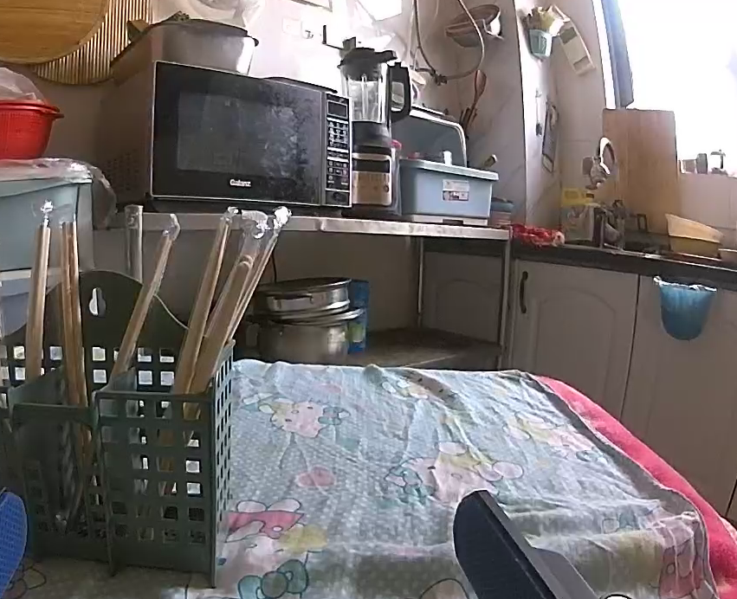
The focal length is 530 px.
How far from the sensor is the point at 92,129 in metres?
1.070

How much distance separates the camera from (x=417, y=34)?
1.797m

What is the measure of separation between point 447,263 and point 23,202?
4.519 ft

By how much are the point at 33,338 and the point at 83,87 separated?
3.420 ft

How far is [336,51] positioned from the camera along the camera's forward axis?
1.572m

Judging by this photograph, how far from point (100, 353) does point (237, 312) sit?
134 millimetres

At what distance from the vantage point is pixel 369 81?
1243 millimetres

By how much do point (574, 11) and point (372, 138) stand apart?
1.379 metres

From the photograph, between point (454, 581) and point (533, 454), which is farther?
point (533, 454)

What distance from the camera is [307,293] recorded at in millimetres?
1117

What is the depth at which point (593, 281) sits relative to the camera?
1.459m

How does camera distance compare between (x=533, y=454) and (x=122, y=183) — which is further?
(x=122, y=183)

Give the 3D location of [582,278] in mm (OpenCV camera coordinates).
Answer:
(637, -72, 1485)

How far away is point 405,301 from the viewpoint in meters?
1.871

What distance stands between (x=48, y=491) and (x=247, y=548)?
0.119 m

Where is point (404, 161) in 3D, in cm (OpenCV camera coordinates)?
(10.1, -35.2, 133.9)

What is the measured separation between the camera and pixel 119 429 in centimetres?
23.5

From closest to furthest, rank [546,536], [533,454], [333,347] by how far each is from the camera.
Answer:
1. [546,536]
2. [533,454]
3. [333,347]

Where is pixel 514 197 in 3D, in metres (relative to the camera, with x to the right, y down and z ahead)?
(0.551, -0.375, 1.901)

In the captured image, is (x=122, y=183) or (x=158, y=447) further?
(x=122, y=183)

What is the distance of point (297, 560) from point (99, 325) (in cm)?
18.5

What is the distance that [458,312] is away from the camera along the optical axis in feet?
5.887

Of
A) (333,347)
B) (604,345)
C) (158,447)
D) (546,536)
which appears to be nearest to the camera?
(158,447)
